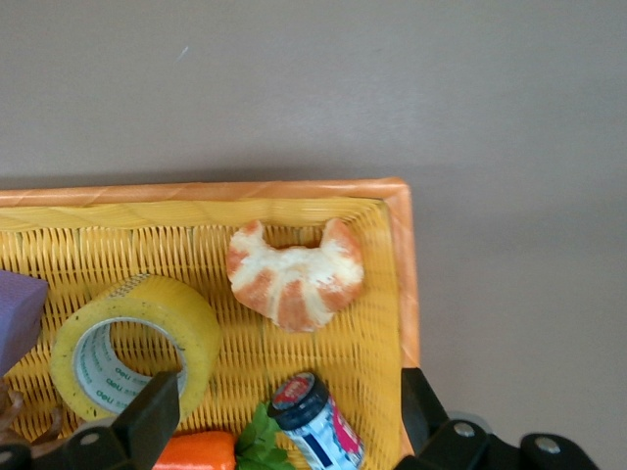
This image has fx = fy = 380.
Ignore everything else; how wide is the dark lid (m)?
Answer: approx. 0.045 metres
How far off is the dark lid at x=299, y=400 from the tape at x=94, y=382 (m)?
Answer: approx. 0.157 metres
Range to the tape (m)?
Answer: approx. 0.287 metres
